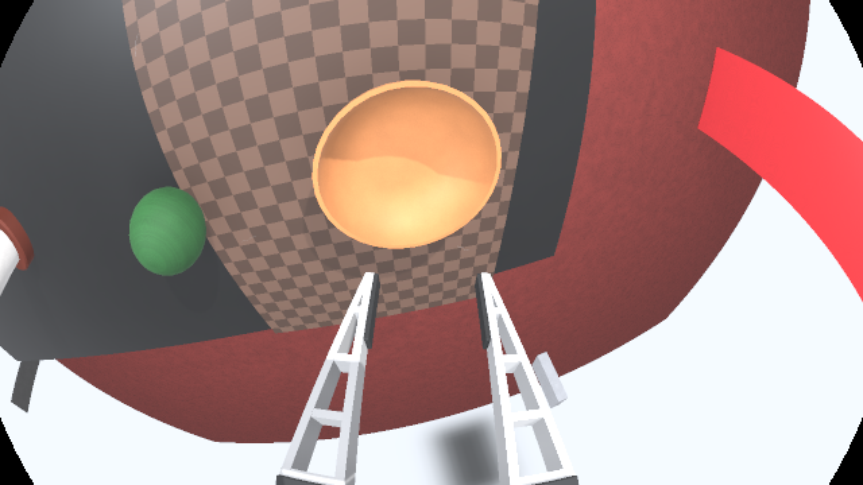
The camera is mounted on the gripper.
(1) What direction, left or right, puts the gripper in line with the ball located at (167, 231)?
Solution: Left.
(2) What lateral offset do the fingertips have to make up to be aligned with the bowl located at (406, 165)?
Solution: 15 millimetres left.
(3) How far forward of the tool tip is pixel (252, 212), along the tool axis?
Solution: Approx. 73 millimetres.
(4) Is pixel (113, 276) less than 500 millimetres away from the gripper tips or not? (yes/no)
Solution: Yes.
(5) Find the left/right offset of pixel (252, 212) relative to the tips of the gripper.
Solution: 133 millimetres left.
